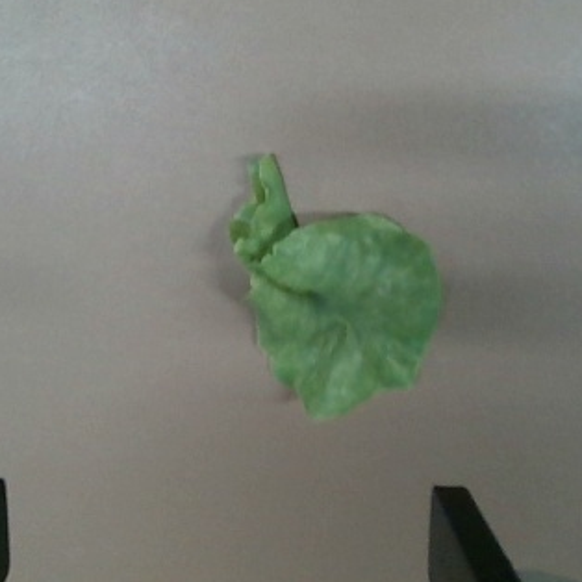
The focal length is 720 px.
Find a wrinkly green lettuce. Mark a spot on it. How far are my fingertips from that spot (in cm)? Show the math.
Where the fingertips would meet: at (220, 520), depth ≈ 16.4 cm
Wrinkly green lettuce: at (343, 297), depth ≈ 36.7 cm
Ahead = object depth - fingertip depth = 36.7 - 16.4 = 20.3 cm
Right of the fingertips ≈ 5.0 cm
Down from the fingertips ≈ -3.8 cm
Straight-line distance = √(ahead² + right² + down²) = √(20.3² + 5.0² + (-3.8)²) = 21.2 cm
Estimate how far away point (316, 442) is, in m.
0.41
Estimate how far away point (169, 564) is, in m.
0.42
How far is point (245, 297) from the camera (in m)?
0.39
